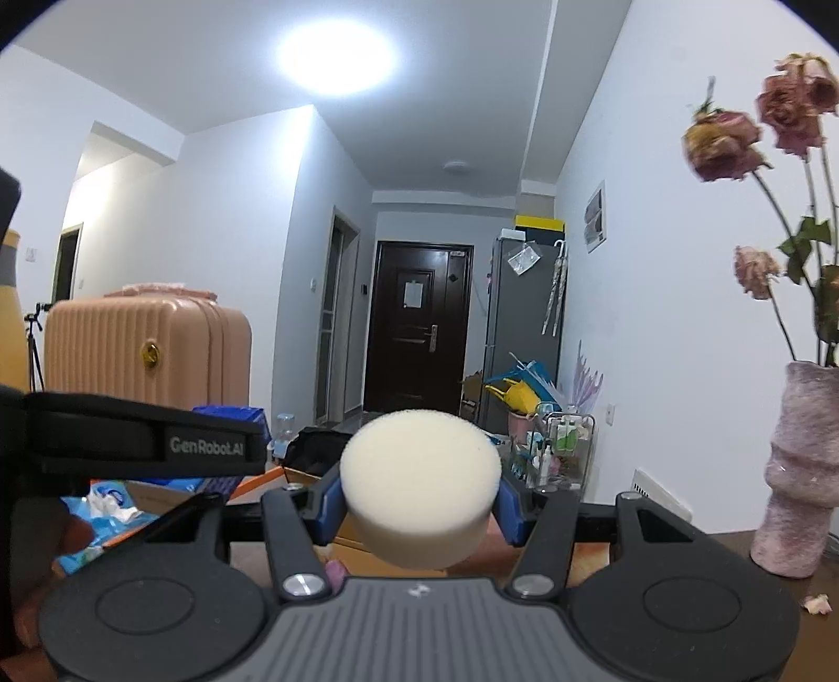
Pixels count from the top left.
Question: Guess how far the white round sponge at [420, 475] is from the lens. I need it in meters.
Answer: 0.117m

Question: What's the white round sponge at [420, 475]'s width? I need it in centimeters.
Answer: 4.7cm

